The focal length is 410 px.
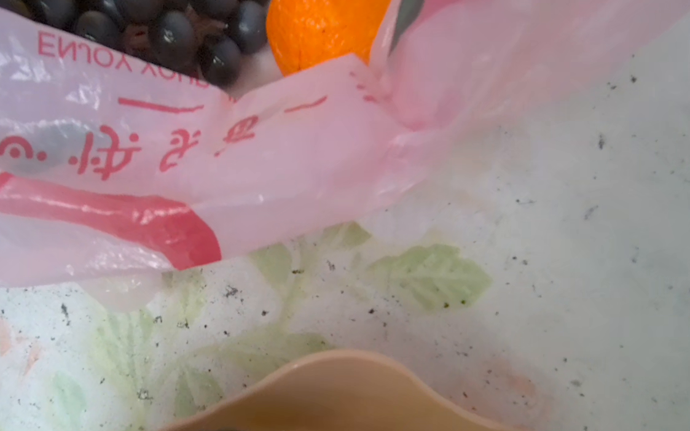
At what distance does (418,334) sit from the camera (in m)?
0.192

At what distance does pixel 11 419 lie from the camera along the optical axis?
5.62 inches

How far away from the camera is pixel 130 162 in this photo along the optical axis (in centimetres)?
11.5

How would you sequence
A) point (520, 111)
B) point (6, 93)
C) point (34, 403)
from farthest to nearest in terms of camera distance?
1. point (520, 111)
2. point (34, 403)
3. point (6, 93)

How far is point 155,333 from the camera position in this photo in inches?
6.49

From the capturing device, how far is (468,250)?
20.4cm

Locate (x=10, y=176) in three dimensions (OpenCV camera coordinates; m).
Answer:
(-0.080, -0.010, 0.087)

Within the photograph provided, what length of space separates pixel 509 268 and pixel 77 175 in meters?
0.180

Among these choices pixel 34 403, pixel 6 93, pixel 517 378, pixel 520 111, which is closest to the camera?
pixel 6 93

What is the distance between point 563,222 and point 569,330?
0.148 ft

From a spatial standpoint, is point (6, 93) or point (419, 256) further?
point (419, 256)

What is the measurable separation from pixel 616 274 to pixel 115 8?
235 millimetres

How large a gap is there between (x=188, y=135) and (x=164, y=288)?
0.078 meters

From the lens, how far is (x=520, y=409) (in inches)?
7.69

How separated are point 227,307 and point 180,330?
0.023 meters

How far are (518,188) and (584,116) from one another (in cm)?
4.3

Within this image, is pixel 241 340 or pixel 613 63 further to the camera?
pixel 613 63

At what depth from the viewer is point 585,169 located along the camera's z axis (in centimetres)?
22.4

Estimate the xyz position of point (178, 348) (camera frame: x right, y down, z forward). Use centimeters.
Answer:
(-7.3, 5.4, 16.6)

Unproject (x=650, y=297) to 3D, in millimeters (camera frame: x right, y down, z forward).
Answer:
(131, 37, 219)

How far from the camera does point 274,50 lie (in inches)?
7.18

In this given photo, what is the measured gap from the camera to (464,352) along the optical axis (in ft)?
0.639

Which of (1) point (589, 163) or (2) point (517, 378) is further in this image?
(1) point (589, 163)
